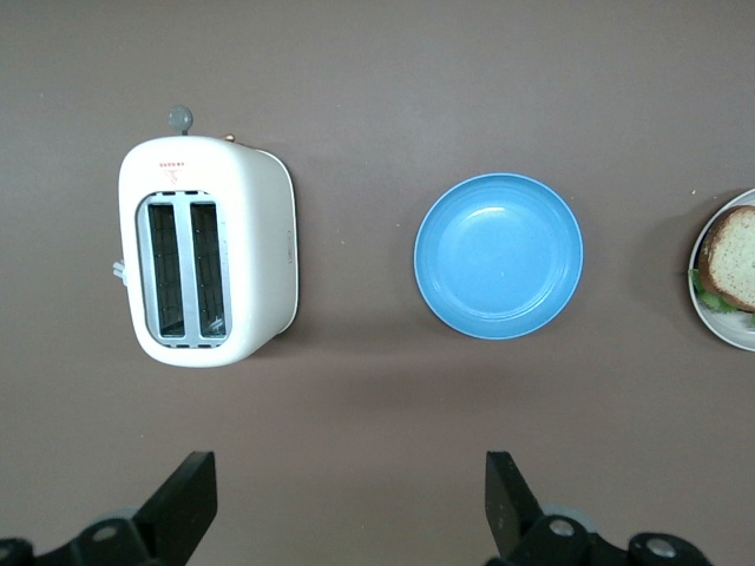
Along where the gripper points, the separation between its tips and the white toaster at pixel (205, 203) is 10.7 in.
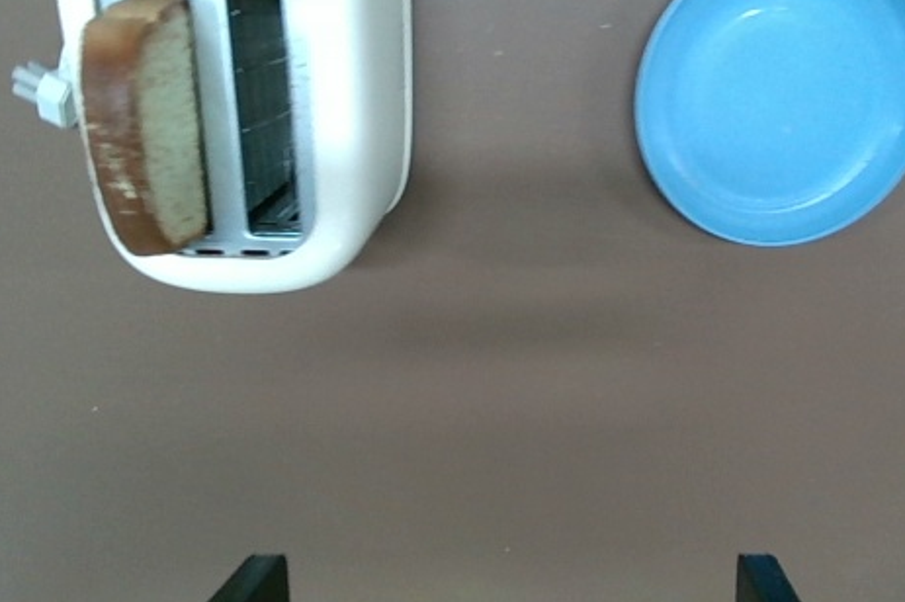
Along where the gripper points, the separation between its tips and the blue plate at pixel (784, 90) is 14.3 in.
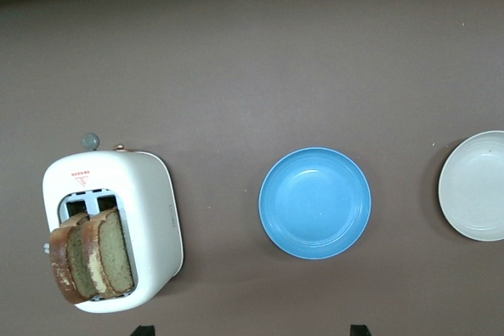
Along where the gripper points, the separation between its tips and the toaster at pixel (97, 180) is 10.8 in.
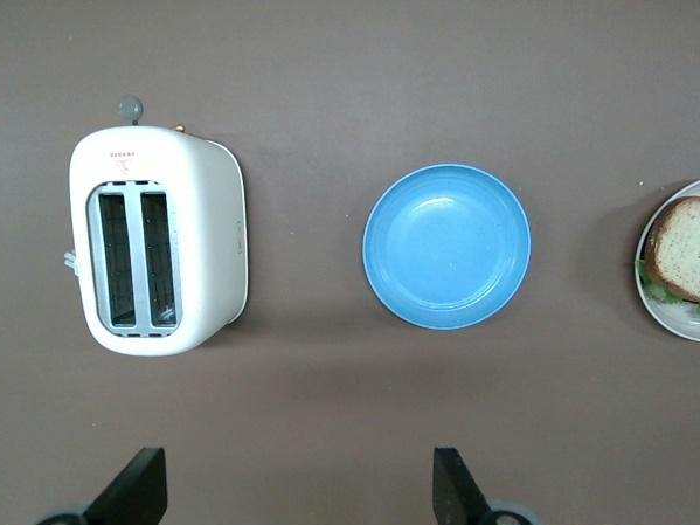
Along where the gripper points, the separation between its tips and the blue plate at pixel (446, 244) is 15.9 in.
